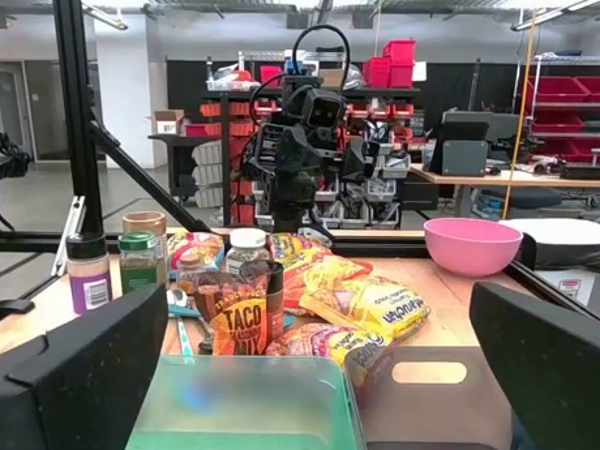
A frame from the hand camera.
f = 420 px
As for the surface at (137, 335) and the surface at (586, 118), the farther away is the surface at (586, 118).
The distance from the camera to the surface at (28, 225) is 3.39 metres.
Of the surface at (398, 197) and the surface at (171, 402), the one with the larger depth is the surface at (398, 197).
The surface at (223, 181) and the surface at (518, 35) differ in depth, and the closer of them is the surface at (223, 181).
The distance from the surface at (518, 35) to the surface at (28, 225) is 5.59 metres.
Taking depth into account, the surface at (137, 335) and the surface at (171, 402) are 0.29 metres apart.
